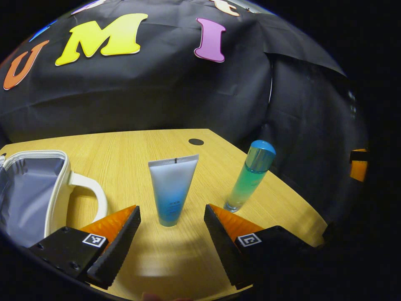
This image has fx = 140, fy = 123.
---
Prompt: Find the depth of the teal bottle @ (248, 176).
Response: 167 mm.

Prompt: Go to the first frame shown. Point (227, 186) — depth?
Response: 269 mm.

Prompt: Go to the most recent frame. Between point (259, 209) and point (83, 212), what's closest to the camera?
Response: Point (83, 212).

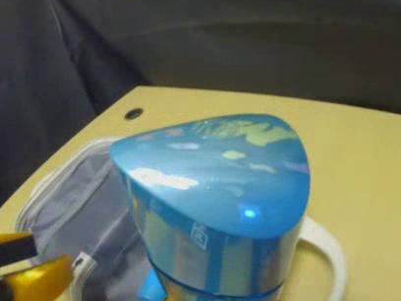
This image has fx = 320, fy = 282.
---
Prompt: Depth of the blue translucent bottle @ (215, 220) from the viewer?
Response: 56 mm.

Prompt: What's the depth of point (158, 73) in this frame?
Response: 784 mm.

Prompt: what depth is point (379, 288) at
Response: 288 mm.

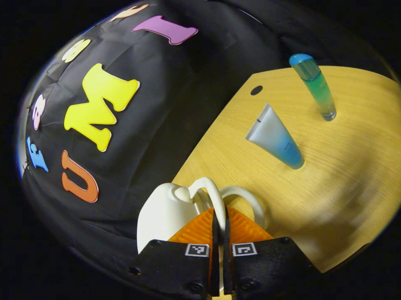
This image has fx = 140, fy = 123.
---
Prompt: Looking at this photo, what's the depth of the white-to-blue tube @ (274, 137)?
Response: 118 mm.

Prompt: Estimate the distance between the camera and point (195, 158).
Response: 504 mm.

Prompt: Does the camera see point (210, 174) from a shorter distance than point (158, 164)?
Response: Yep.

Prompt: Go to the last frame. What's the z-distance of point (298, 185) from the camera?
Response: 153 mm.

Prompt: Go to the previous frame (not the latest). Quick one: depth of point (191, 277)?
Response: 68 mm.

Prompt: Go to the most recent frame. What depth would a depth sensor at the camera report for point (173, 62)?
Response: 428 mm.

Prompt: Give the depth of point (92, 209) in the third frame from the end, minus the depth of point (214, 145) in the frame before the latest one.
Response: 68 mm.

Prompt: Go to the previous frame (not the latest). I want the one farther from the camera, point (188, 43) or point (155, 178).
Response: Point (188, 43).

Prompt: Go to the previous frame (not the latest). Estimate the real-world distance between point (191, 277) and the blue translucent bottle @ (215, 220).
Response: 23 mm.

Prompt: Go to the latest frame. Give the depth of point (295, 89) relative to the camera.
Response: 249 mm.

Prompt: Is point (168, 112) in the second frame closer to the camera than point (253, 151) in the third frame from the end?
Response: Nope.

